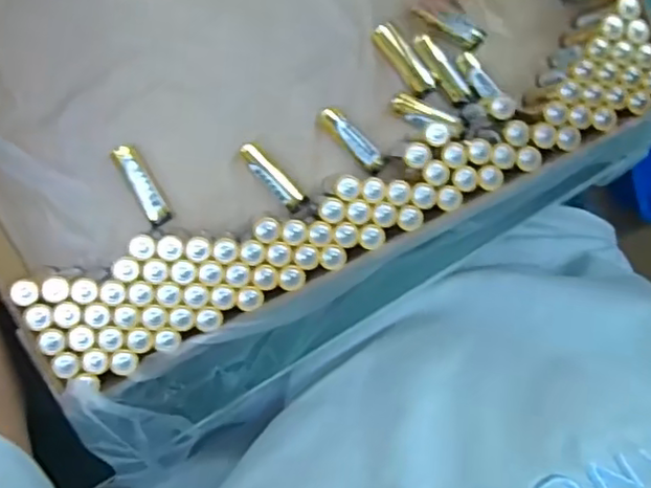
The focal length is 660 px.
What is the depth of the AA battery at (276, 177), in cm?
38.1
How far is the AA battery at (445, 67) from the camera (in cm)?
38.7
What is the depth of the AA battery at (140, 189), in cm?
37.6
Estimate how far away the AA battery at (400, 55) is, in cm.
38.5
